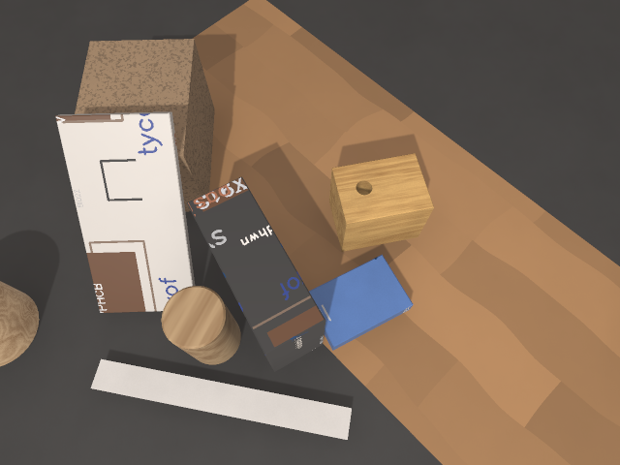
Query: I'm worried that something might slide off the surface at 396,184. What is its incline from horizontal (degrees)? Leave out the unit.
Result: 0
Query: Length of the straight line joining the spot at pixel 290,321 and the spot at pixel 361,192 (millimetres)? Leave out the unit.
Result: 120
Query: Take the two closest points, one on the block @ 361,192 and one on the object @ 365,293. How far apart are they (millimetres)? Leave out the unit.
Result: 14
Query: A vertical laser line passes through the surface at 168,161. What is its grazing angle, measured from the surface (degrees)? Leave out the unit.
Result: 44
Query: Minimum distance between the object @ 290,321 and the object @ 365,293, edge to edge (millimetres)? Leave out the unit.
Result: 4
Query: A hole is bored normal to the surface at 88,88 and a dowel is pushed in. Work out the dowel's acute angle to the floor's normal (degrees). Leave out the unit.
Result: 0
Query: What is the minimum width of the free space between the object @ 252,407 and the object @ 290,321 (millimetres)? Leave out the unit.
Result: 14
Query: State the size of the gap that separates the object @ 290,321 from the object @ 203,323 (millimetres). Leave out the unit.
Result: 8
